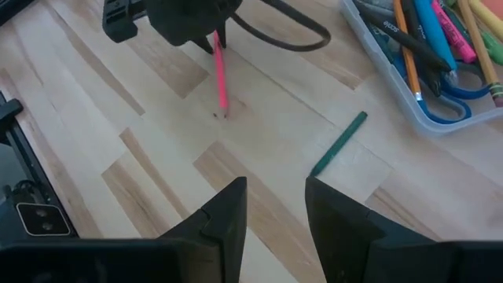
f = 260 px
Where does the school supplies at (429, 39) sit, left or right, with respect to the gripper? right
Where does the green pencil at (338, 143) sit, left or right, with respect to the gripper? right
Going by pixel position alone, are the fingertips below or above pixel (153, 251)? above
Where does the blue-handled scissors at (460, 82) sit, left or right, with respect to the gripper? right
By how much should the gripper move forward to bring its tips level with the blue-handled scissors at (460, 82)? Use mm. approx. 154 millimeters
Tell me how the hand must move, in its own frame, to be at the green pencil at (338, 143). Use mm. right 75 millimeters, down 34 millimeters, forward 143 millimeters
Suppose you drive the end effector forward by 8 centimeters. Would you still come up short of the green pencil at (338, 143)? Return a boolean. true
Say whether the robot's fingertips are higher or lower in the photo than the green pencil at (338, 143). lower
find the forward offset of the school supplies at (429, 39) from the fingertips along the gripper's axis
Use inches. approx. 6.9 inches
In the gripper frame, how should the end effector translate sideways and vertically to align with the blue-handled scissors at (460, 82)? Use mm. right 191 millimeters, up 24 millimeters
